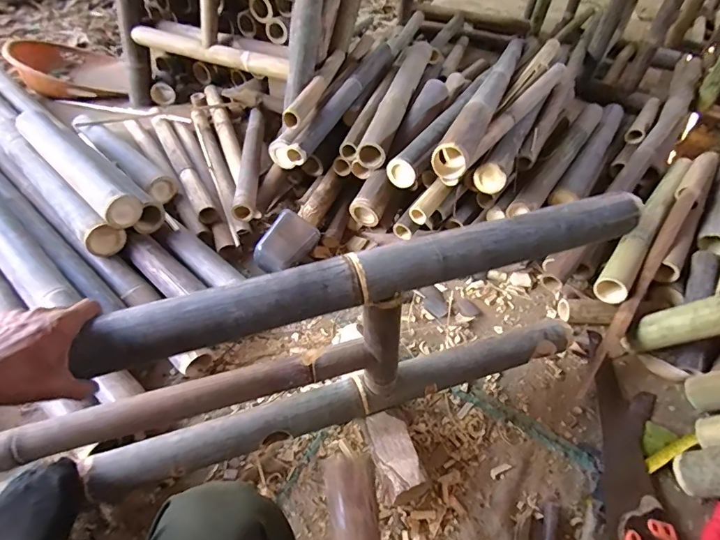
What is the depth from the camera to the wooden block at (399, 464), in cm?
73.4
